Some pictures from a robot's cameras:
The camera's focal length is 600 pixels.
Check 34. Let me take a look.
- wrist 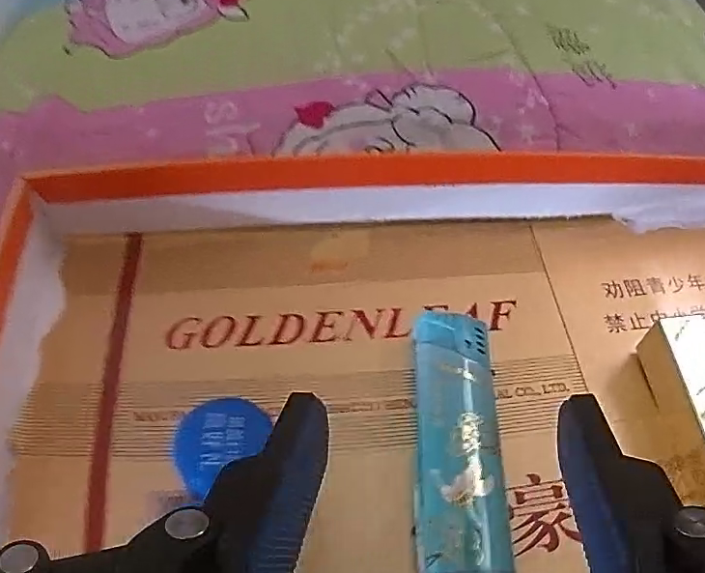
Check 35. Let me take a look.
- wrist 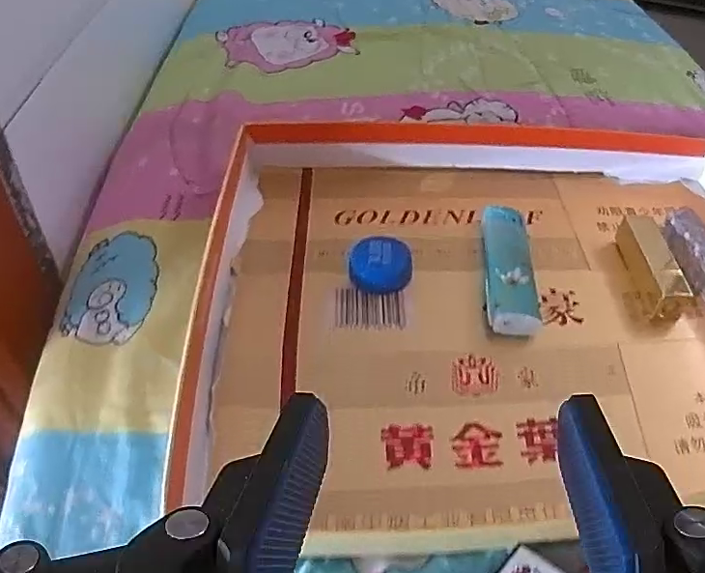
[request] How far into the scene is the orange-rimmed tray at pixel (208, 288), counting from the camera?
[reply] About 25.6 cm
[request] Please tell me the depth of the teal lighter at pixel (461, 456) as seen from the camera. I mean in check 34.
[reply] About 14.9 cm
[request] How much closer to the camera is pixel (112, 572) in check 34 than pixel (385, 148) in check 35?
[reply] 26.2 cm
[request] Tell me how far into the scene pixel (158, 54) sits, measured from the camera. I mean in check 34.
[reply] About 28.8 cm
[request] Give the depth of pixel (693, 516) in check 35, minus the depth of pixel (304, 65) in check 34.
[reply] -20.7 cm
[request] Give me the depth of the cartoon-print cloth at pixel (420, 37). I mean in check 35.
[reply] About 48.2 cm
